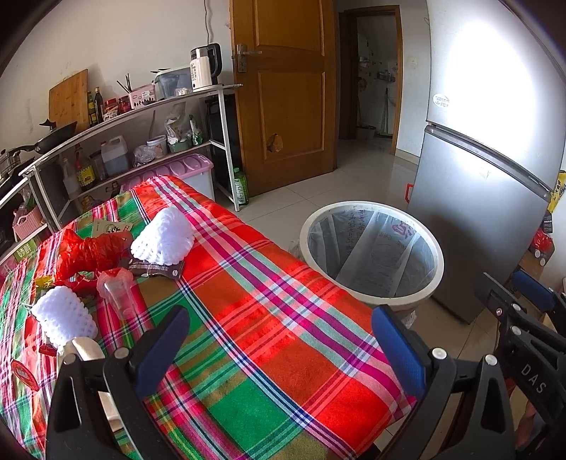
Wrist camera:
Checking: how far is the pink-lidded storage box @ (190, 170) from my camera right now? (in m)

1.005

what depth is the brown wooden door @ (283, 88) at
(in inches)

41.7

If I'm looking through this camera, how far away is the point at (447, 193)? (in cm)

52.3

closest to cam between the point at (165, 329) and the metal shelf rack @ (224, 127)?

point at (165, 329)

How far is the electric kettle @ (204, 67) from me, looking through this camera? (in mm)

684

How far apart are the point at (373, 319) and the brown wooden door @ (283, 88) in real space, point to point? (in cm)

135.2

